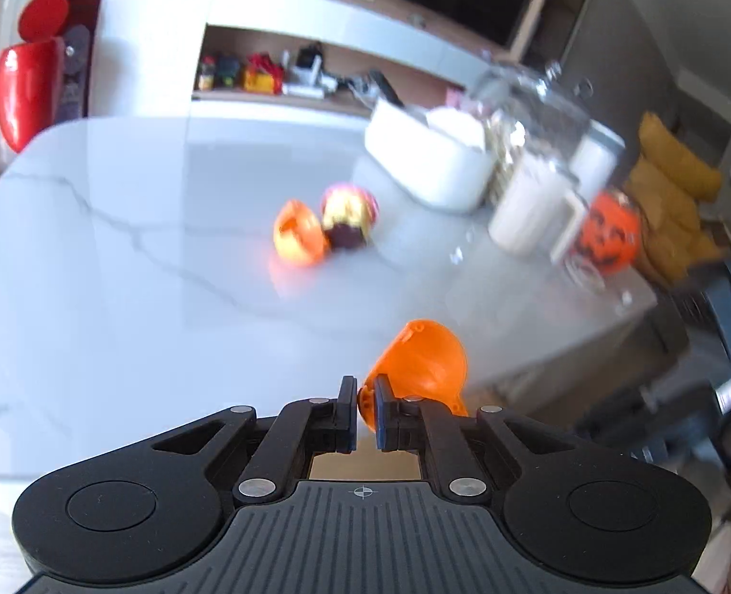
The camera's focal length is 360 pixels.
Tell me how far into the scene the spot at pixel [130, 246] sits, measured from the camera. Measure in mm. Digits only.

240

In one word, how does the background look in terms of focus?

Blurry

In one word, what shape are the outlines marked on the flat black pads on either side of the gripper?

Round

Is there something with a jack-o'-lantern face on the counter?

Yes, there is an orange item with a jack-o'-lantern face near the white mug.

